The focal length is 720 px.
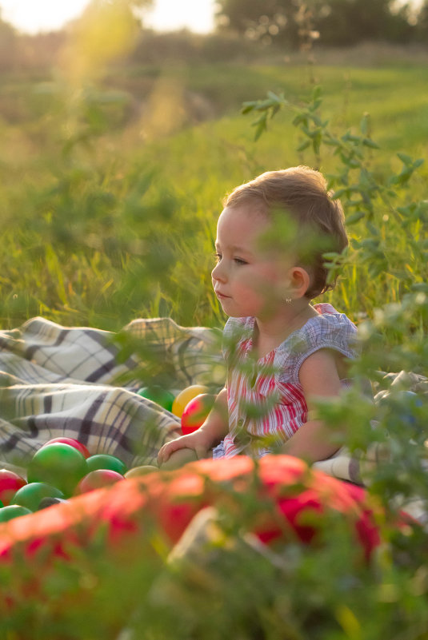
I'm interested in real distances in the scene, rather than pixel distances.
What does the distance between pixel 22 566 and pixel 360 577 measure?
0.39m

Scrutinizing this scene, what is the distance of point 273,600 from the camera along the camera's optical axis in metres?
0.82

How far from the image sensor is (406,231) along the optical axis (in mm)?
2295

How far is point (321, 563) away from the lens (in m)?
0.73

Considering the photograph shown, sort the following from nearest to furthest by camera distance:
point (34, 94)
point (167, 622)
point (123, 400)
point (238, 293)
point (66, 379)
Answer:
1. point (34, 94)
2. point (167, 622)
3. point (238, 293)
4. point (123, 400)
5. point (66, 379)

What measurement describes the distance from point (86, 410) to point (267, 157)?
207 inches

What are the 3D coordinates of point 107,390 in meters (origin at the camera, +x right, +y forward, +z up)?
(-0.37, 2.54, -0.25)

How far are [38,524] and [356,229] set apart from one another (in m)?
2.89

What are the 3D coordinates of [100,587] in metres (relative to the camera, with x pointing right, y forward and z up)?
(-0.11, 0.72, -0.27)

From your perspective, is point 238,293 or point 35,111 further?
point 238,293

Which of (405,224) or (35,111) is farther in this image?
(405,224)

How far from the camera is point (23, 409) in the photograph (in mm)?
2701

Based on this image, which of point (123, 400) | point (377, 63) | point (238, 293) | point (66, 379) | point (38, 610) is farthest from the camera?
point (377, 63)

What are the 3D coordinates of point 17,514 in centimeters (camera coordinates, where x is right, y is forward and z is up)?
(-49, 181, -49)

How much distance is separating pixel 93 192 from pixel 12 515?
54.8 inches

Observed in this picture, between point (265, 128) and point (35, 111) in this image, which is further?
point (265, 128)

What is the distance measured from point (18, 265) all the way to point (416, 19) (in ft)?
112

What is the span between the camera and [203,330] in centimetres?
289

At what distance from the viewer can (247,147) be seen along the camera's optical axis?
8.72 meters

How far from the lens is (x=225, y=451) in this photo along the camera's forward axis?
221cm

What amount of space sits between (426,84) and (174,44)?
33.3 ft

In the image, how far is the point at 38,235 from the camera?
1.85ft

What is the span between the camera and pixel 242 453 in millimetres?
2109
